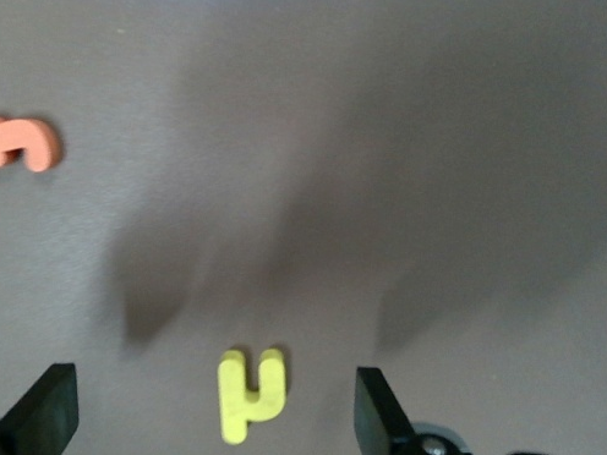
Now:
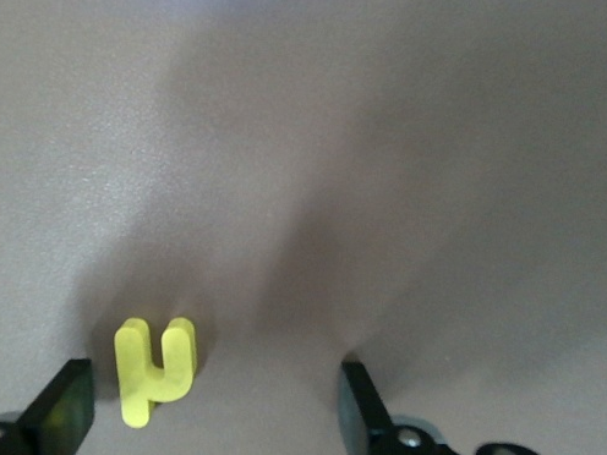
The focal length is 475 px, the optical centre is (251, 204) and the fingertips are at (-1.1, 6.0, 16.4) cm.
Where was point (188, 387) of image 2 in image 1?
[281, 407]
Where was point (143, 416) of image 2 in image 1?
[241, 434]
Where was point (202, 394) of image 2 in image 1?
[291, 412]
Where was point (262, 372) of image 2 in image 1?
[341, 392]
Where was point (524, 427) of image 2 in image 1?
[548, 435]
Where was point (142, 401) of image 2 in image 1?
[240, 421]
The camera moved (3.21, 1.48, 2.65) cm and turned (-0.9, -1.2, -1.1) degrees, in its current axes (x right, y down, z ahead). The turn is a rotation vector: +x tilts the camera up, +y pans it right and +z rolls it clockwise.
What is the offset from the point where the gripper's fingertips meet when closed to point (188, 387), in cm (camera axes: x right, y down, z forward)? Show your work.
In image 1: (281, 407)
Lens distortion: small
With the camera's turn undone = (281, 407) rotated by (0.9, 1.2, 1.1) degrees = (287, 399)
Disparity in x = 287 − 188 = 99 px
Pixels from centre = 287 − 251 = 36 px
Depth = (focal length × move right − pixels from centre × move ahead) / disparity = (475 × 3.21 − 36 × 2.65) / 99 = (1524.75 − 95.4) / 99 = 1429.35 / 99 = 14.4 cm
Right of the camera = (x − centre x) × depth / focal length = (188 − 251) × 14.4 / 475 = -1.9 cm
Down from the camera = (y − centre y) × depth / focal length = (387 − 204) × 14.4 / 475 = 5.5 cm
Offset = (right, down, depth) − fingertips = (-1.9, 5.5, 14.4) − (-1.1, 6.0, 16.4) = (-0.8, -0.5, -2.0) cm
Would the fingertips close on that exact spot? yes
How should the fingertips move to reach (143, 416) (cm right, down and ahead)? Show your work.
In image 1: (241, 434)
Lens distortion: small
With the camera's turn undone = (241, 434) rotated by (0.9, 1.2, 1.1) degrees = (247, 425)
Disparity in x = 247 − 143 = 104 px
Pixels from centre = 247 − 251 = -4 px
Depth = (focal length × move right − pixels from centre × move ahead) / disparity = (475 × 3.21 − (-4) × 2.65) / 104 = (1524.75 − (-10.6)) / 104 = 1535.35 / 104 = 14.8 cm
Right of the camera = (x − centre x) × depth / focal length = (143 − 251) × 14.8 / 475 = -3.4 cm
Down from the camera = (y − centre y) × depth / focal length = (416 − 204) × 14.8 / 475 = 6.6 cm
Offset = (right, down, depth) − fingertips = (-3.4, 6.6, 14.8) − (-1.1, 6.0, 16.4) = (-2.3, 0.6, -1.6) cm
Would the fingertips close on that exact spot? maybe
